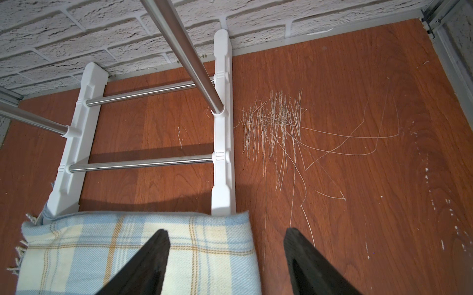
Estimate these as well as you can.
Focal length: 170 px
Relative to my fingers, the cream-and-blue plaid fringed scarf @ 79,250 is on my left.
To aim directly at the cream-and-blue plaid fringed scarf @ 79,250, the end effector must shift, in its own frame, down.
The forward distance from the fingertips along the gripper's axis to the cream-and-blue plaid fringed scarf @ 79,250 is 14.0 cm.
